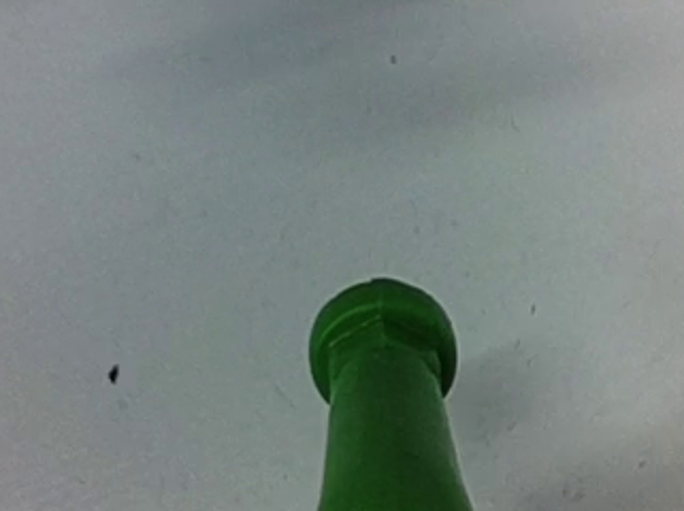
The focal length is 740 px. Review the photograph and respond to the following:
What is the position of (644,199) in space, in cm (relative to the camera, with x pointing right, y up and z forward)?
(11.5, 2.1, 26.3)

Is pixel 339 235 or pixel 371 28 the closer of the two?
pixel 339 235

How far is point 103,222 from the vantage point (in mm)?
267

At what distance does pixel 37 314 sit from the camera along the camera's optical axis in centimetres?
24.5

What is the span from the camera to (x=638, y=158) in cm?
27.5

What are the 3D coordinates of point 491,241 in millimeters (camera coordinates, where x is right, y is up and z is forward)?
(52, 5, 255)

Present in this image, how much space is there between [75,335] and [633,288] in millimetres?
192

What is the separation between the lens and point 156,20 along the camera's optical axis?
341mm

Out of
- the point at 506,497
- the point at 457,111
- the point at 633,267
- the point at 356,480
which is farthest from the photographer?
the point at 457,111

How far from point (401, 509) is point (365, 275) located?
0.168 metres

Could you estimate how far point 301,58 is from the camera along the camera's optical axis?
318mm

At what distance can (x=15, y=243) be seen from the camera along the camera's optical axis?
10.38 inches

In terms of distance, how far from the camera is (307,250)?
0.256 metres

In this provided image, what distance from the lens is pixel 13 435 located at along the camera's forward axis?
8.59 inches

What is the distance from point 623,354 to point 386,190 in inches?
4.08

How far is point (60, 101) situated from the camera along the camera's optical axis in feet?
1.014

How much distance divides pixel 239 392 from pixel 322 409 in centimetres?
2.7

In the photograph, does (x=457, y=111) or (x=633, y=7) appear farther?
(x=633, y=7)

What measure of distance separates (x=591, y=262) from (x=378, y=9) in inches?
6.53

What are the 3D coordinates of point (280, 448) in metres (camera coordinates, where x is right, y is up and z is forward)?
(-0.019, -0.057, 0.214)

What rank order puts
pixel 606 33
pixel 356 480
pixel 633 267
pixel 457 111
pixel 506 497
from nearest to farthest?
pixel 356 480 < pixel 506 497 < pixel 633 267 < pixel 457 111 < pixel 606 33

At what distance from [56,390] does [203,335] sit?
53mm

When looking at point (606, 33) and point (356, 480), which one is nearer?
point (356, 480)
